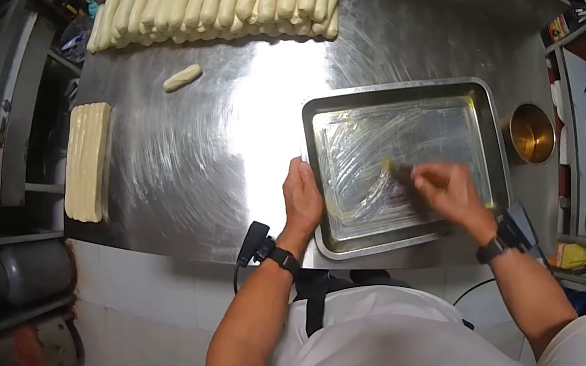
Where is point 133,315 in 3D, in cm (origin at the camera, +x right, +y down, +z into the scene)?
(-83.7, 66.7, 130.3)

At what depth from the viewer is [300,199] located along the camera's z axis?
18.87 inches

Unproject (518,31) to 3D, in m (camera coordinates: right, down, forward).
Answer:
(0.532, -0.373, 0.521)

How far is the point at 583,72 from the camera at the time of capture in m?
1.070

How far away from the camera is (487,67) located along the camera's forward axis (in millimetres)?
552

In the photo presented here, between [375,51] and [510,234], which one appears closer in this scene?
[510,234]

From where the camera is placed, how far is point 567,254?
1.014m

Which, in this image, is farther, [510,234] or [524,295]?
[510,234]

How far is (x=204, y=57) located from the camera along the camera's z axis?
1.941 feet

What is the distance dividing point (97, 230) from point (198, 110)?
1266mm

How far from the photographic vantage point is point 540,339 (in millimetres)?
250

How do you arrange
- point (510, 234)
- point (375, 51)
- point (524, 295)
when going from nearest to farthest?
point (524, 295)
point (510, 234)
point (375, 51)

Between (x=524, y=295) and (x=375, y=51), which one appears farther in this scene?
(x=375, y=51)

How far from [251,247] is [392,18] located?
1.773ft

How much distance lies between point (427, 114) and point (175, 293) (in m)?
1.255

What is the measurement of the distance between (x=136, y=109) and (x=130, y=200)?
0.193 metres

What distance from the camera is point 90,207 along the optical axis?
56.6 cm

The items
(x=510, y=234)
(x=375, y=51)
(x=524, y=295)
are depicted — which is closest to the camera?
(x=524, y=295)

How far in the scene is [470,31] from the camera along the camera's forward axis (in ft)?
1.804

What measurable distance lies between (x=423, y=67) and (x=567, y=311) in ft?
1.725

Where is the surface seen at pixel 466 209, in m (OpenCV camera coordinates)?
(0.236, 0.038, 0.370)

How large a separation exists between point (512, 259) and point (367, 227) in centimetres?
27.2

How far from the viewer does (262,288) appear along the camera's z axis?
40.4 centimetres
